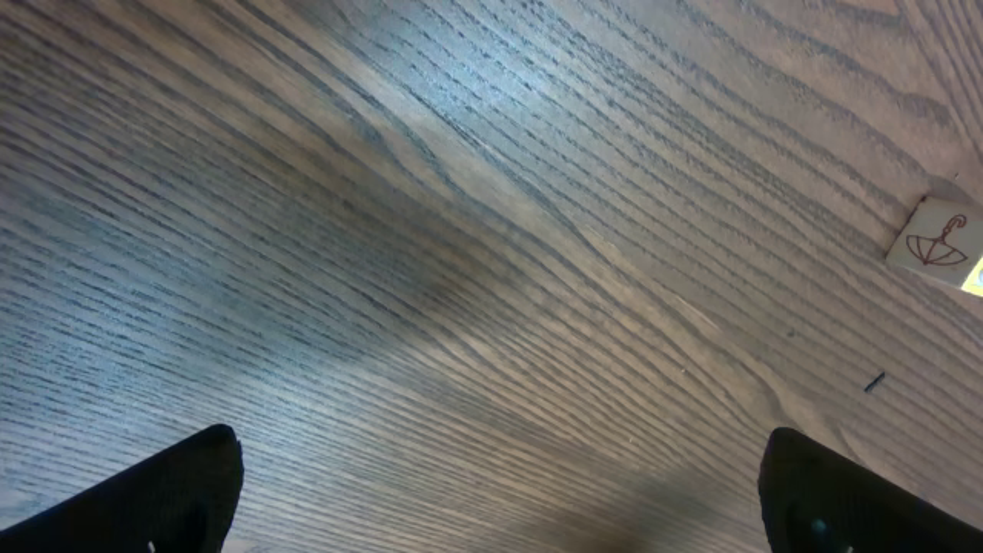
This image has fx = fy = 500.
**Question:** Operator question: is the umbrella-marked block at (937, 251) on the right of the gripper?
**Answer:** Yes

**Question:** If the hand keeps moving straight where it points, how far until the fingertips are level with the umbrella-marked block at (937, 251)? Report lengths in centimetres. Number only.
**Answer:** 11.4

